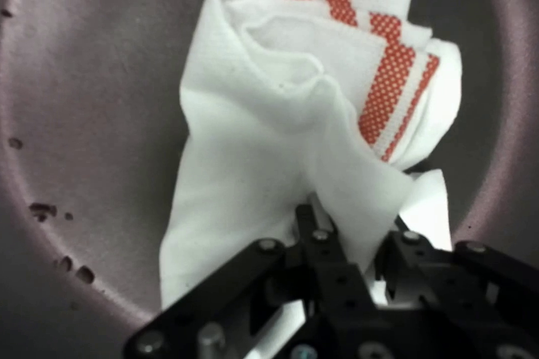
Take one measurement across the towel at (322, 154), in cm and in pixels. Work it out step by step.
Actual span ≈ 10.4 cm
Edges: (182, 154), (429, 154)
Apparent span = 429 − 182 = 247 px
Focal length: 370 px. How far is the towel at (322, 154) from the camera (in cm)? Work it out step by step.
Distance from the camera = focal length × actual span / apparent span = 370 × 10.4 / 247 = 15.6 cm
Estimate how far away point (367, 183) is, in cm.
13.0
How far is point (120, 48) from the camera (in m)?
0.151
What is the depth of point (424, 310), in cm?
9.7
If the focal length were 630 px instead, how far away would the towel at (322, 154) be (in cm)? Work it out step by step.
Distance from the camera = focal length × actual span / apparent span = 630 × 10.4 / 247 = 26.5 cm
